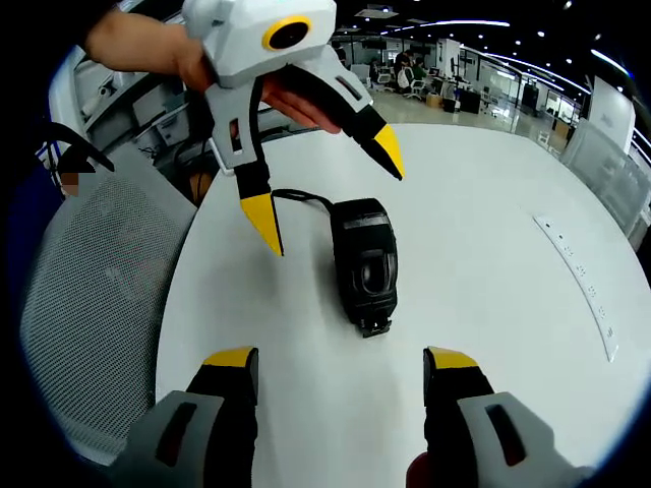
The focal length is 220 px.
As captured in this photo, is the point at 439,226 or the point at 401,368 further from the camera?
the point at 439,226

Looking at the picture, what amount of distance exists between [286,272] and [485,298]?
21.1cm

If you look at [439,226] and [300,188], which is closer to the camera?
[439,226]

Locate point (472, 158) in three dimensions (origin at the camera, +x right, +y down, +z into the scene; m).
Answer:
(0.301, -0.199, 0.369)

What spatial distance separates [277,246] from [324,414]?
0.439ft

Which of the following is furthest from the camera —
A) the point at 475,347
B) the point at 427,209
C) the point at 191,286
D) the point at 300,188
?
the point at 300,188

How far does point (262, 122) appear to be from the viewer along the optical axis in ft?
2.861

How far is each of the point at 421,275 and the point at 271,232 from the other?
0.149 metres

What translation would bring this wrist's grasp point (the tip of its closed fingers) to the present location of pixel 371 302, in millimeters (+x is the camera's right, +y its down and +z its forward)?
(24, -22, 32)

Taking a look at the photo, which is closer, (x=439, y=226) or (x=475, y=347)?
(x=475, y=347)

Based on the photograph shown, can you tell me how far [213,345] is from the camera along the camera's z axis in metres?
0.173

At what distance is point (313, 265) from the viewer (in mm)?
226

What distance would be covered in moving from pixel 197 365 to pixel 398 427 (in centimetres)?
18.7

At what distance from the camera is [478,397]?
53mm

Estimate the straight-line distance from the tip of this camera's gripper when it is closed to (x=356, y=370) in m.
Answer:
0.046

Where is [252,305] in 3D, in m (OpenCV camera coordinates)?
(-0.081, 0.056, 0.201)

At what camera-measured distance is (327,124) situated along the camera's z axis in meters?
0.152

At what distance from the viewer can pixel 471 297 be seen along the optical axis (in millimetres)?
180

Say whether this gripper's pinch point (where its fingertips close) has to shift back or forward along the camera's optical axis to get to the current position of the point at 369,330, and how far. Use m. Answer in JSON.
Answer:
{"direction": "forward", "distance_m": 0.038}

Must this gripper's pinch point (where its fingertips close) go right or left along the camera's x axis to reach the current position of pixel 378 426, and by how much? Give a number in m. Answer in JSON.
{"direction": "right", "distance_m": 0.030}

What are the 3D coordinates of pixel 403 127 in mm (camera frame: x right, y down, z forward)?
(186, -327, 491)

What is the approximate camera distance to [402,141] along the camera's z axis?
0.422 metres

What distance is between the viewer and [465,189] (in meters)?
0.292

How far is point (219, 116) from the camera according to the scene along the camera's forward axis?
0.340ft

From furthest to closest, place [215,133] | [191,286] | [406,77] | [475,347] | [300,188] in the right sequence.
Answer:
[406,77], [300,188], [191,286], [475,347], [215,133]

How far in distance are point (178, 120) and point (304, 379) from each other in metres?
1.517

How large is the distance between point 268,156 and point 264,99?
314 mm
